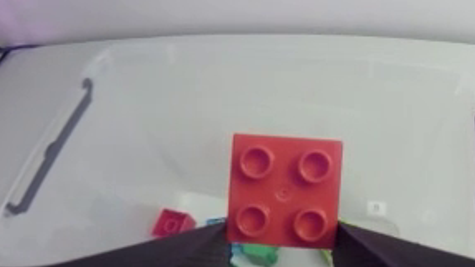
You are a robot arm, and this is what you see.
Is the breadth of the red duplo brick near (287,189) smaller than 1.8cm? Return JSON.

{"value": false}

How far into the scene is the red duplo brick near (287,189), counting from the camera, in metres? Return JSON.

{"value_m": 0.103}

